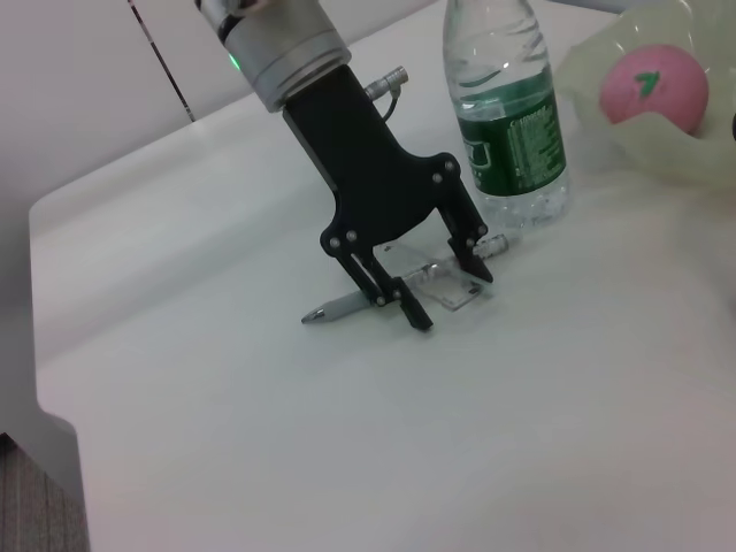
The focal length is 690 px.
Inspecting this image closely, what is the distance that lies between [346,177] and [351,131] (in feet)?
0.077

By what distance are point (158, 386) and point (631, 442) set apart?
28.6 centimetres

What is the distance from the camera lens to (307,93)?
13.70 inches

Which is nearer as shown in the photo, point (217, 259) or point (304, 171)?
point (217, 259)

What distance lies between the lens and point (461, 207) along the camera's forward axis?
391 millimetres

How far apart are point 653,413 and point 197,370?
0.894 ft

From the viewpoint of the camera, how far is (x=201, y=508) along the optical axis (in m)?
0.355

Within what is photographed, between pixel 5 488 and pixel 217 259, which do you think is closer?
pixel 217 259

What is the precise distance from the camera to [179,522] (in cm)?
35.3

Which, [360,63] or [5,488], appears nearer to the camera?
[360,63]

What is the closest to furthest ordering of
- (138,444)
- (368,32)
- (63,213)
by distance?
(138,444), (63,213), (368,32)

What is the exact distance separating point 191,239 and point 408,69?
11.99 inches

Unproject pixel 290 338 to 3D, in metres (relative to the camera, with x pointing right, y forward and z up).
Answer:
(-0.055, 0.441, -0.039)

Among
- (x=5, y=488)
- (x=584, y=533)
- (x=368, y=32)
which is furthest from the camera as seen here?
(x=5, y=488)

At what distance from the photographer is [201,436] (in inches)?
15.62

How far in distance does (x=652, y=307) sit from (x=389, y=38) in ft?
1.882

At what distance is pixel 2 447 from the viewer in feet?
5.252

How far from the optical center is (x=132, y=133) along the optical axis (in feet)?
2.645

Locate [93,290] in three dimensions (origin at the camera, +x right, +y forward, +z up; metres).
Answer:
(-0.231, 0.575, -0.011)

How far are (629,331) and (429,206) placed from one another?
0.121 metres

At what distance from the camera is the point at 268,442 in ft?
1.235

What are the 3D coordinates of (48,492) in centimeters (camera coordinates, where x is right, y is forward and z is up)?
(-66.8, 143.4, -44.1)

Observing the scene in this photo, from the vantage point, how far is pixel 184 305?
1.683 ft
